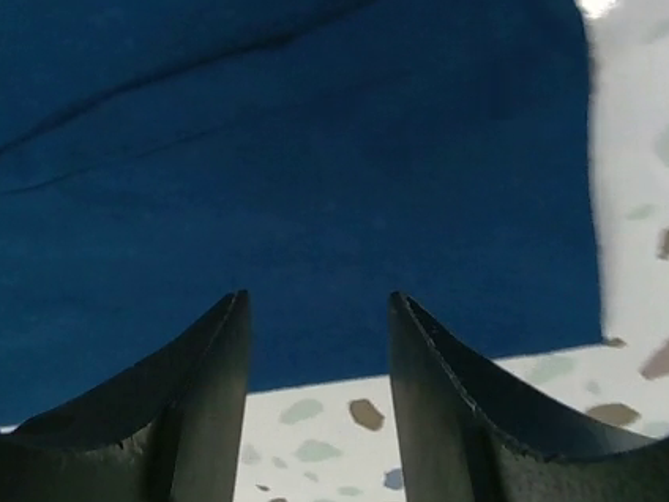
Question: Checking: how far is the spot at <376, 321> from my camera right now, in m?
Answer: 0.229 metres

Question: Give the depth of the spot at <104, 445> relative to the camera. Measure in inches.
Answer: 2.3 inches

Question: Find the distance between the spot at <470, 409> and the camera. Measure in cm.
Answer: 8.0 centimetres

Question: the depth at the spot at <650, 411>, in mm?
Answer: 251 millimetres

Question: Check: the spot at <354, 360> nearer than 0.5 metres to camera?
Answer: Yep

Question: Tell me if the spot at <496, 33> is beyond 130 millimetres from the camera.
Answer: Yep

